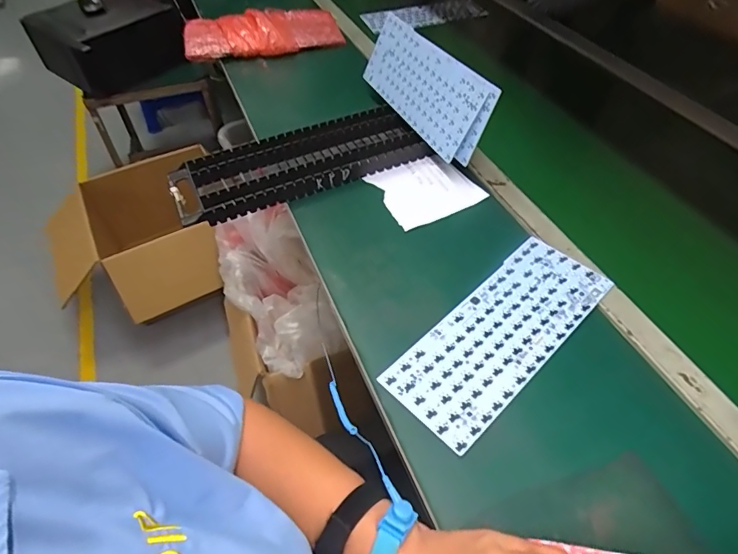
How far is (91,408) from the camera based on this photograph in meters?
0.24

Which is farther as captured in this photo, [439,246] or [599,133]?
[599,133]

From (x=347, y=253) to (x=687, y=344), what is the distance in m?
1.22

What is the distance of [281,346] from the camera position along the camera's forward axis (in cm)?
101.1

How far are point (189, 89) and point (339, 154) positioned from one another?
119.4 centimetres

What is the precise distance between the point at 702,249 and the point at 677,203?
0.15 m

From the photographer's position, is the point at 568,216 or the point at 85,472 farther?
the point at 568,216

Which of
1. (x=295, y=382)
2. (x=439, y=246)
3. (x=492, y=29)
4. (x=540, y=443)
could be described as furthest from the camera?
(x=492, y=29)

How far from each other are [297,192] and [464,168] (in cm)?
26.6

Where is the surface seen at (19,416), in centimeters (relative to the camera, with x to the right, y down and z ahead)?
(-16.8, 6.7, 22.2)

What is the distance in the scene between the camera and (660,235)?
133.7 cm

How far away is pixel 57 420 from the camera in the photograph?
0.758 ft

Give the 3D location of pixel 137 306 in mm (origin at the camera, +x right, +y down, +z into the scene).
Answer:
(-664, 85, 1326)

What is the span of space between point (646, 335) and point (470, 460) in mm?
270

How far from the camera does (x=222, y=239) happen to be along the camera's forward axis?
1.15 m

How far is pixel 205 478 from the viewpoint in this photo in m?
0.29

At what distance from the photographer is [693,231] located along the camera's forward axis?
1.27 metres

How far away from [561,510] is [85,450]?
0.40 meters

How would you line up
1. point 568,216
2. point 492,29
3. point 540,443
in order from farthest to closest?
point 492,29, point 568,216, point 540,443

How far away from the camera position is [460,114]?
705 mm

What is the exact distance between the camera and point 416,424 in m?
0.48

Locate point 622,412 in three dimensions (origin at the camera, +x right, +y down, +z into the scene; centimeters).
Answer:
(26.6, 14.2, 48.6)

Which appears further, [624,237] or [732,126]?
[624,237]
